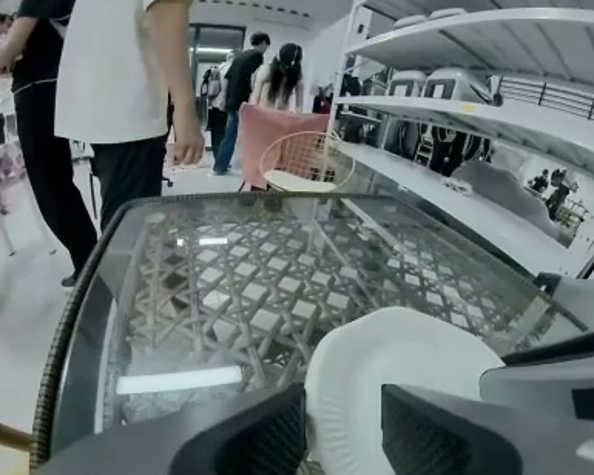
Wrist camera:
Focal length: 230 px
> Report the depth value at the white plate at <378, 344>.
4.4 inches
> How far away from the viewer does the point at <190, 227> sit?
13.2 inches
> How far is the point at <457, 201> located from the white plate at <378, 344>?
40.9 inches
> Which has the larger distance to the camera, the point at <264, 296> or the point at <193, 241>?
The point at <193, 241>
